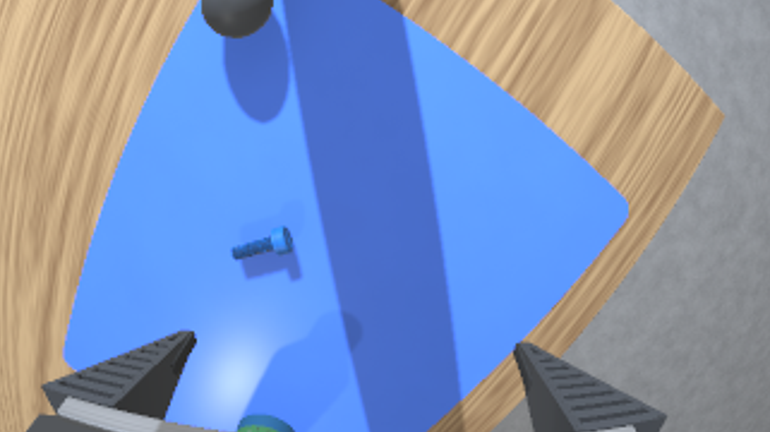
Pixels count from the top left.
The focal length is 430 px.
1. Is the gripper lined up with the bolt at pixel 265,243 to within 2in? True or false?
False.
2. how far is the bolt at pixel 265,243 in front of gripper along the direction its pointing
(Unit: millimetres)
The bolt at pixel 265,243: 153mm.
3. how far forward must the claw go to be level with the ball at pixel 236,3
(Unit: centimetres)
Approx. 12.7cm.
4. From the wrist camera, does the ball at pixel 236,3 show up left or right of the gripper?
Left, as far as I can tell.
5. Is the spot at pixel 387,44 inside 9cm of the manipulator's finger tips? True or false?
False.
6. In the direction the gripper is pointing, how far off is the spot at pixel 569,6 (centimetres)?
17.7cm more.
